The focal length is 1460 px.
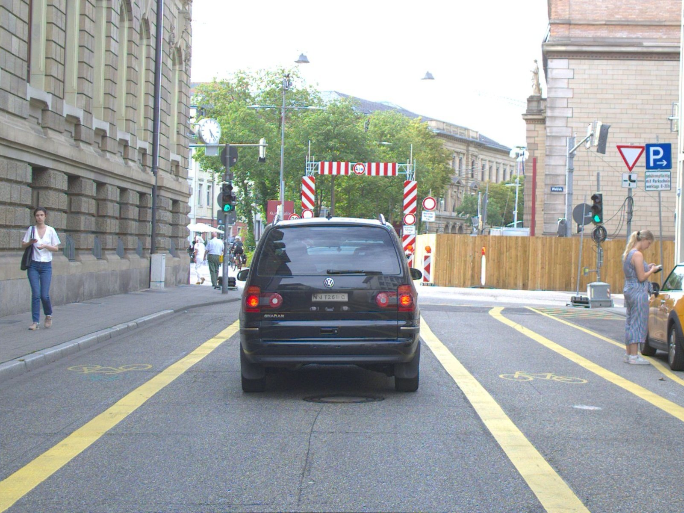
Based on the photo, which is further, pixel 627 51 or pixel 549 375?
pixel 627 51

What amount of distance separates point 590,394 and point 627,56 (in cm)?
4548

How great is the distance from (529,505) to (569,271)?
46.2m

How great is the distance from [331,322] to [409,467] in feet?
12.1

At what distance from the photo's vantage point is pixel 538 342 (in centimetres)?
2333

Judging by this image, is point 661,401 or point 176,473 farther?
point 661,401

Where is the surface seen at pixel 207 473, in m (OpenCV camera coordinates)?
(-0.89, 1.43, 9.71)

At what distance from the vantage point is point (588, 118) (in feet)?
194

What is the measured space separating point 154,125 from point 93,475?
32313mm

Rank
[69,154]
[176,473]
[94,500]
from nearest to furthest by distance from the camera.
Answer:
[94,500] < [176,473] < [69,154]

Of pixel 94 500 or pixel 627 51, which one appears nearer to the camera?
pixel 94 500

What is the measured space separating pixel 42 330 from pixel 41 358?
4210 mm

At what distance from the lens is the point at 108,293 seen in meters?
32.9

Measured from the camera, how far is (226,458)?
10.4 meters

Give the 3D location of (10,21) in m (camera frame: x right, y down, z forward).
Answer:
(-5.54, -3.90, 24.37)

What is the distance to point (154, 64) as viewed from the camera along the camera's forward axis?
41.3 meters

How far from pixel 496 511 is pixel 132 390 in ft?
23.8

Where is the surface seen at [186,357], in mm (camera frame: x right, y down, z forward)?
(-2069, 1335, 19456)

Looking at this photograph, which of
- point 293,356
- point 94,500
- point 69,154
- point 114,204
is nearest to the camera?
point 94,500

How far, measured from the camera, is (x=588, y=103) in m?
59.3

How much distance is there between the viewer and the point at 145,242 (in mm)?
38603

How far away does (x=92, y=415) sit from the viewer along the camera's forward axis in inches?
510

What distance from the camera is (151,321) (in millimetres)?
26675
